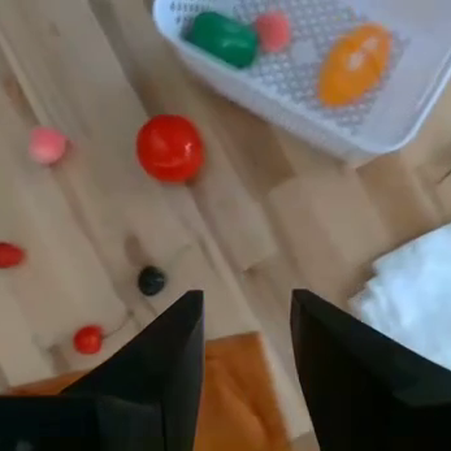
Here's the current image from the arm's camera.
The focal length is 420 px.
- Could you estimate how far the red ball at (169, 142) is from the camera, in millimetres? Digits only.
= 324
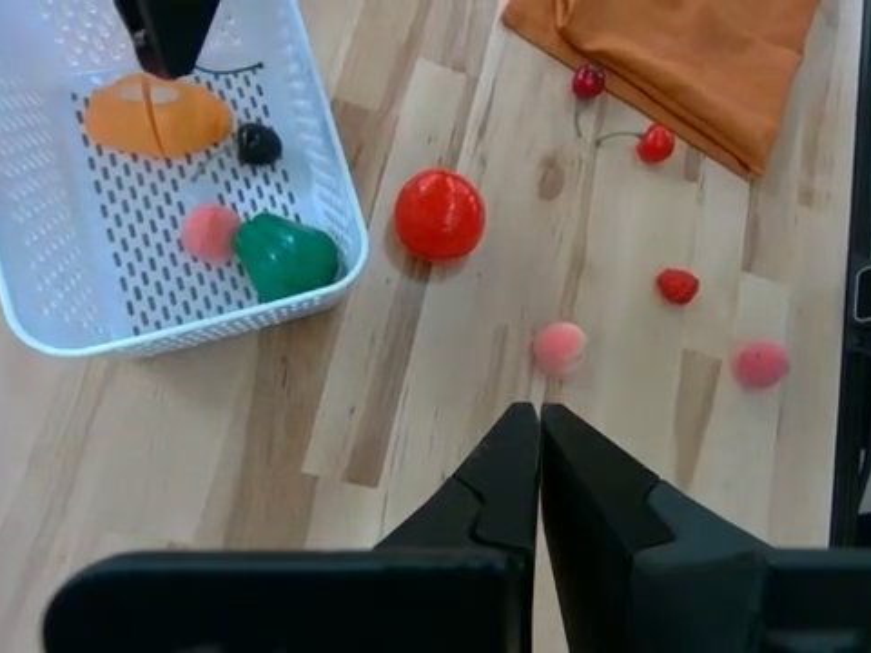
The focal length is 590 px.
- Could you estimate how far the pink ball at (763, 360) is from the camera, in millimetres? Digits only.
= 403
